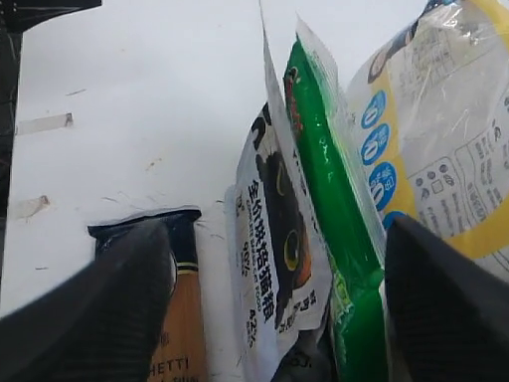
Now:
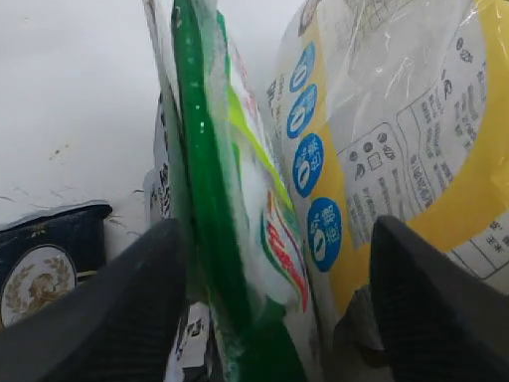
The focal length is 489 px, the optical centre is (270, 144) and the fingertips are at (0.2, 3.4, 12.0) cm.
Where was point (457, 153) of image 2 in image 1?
[506, 182]
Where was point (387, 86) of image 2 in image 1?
[448, 129]
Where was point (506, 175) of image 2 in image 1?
out of view
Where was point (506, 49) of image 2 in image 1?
out of view
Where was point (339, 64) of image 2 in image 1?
[408, 110]
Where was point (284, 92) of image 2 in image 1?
[356, 127]
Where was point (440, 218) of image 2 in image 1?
[491, 228]
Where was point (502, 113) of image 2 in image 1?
out of view
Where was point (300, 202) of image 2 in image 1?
[377, 214]
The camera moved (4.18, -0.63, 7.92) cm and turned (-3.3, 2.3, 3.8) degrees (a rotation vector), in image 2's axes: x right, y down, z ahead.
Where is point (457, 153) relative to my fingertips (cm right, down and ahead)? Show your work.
In image 1: (506, 182)
Lens distortion: small, but there's too little parallax to triangulate reliably
Estimated depth ≈ 16.8 cm
Right of the camera = (x - centre x) · depth / focal length = (457 - 270) · 16.8 / 489 = 6.4 cm
Down from the camera = (y - centre y) · depth / focal length = (153 - 144) · 16.8 / 489 = 0.3 cm
From the fingertips = (right, down, depth) - fingertips = (6.4, 0.3, 16.8) - (0.2, 3.4, 12.0) = (6.2, -3.1, 4.8) cm
Between the fingers? no
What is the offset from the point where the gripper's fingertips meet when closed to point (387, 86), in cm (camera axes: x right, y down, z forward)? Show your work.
In image 1: (448, 129)
Lens distortion: small
Without the rotation = (448, 129) rotated by (3.3, -2.3, -3.8) degrees = (424, 90)
Parallax in x = 424 - 387 = 37 px
Pixels from centre = 424 - 270 = 154 px
Depth = (focal length · move right - pixels from centre · move ahead) / parallax = (489 · 4.18 - 154 · 7.92) / 37 = (2044.02 - 1219.68) / 37 = 824.34 / 37 = 22.3 cm
Right of the camera = (x - centre x) · depth / focal length = (387 - 270) · 22.3 / 489 = 5.3 cm
Down from the camera = (y - centre y) · depth / focal length = (86 - 144) · 22.3 / 489 = -2.6 cm
From the fingertips = (right, down, depth) - fingertips = (5.3, -2.6, 22.3) - (0.2, 3.4, 12.0) = (5.1, -6.0, 10.3) cm
Between the fingers? no
